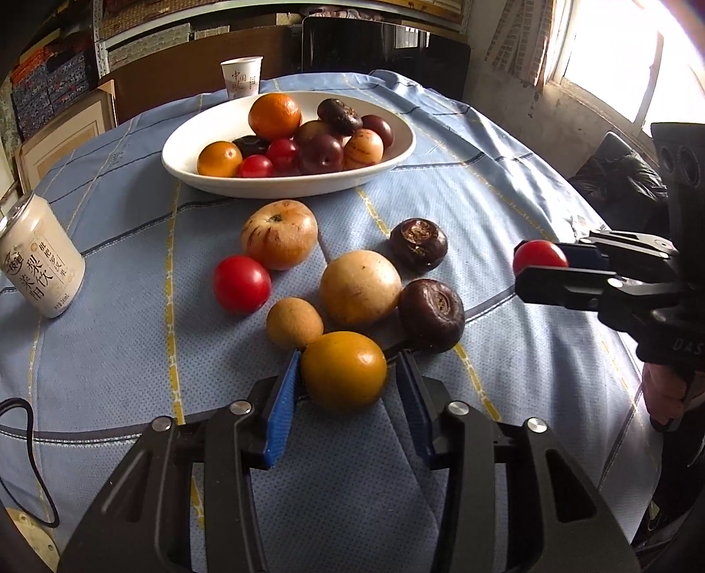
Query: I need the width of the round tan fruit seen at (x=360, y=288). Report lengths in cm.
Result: 4.4 centimeters
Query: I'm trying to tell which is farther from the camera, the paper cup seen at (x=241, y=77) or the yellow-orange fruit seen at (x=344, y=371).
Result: the paper cup
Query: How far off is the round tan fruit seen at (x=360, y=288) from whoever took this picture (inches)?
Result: 5.2 inches
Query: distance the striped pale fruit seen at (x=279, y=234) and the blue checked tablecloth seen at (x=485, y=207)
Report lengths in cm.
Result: 20.3 centimeters
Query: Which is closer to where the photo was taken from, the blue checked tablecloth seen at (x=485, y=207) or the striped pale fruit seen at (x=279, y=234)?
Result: the striped pale fruit
